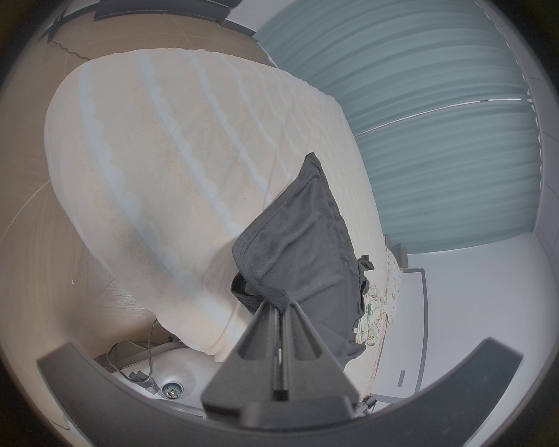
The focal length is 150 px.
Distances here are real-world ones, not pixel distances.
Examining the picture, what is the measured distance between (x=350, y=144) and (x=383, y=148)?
76.1 cm

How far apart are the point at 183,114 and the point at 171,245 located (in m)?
0.149

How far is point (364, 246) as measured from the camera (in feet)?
2.117

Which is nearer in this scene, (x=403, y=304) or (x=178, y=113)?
(x=178, y=113)

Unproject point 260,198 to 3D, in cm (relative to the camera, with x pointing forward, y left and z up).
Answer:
(21.2, 2.7, 3.5)

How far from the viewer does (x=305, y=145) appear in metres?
0.347

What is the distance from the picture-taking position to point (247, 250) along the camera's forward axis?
0.579 ft

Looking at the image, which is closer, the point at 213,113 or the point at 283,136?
the point at 213,113

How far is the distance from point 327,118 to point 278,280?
70.9 cm

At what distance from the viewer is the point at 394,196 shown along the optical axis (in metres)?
1.462

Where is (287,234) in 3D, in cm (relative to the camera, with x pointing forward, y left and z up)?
(22.6, -1.3, -1.6)

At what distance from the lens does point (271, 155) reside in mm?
243

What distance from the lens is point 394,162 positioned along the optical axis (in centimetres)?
125.6

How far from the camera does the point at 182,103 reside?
0.132 m

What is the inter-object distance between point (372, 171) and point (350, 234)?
1.360 m

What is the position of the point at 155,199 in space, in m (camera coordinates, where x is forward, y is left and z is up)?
(0.114, 0.112, 0.022)

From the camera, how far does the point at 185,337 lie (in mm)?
130

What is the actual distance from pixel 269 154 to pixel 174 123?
150mm

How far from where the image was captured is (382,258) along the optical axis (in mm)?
1142

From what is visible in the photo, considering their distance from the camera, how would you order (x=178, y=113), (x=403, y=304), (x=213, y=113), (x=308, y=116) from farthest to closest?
(x=403, y=304)
(x=308, y=116)
(x=213, y=113)
(x=178, y=113)

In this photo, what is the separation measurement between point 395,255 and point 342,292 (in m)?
2.020

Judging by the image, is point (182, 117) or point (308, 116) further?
point (308, 116)

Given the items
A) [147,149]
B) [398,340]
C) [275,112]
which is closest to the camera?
[147,149]
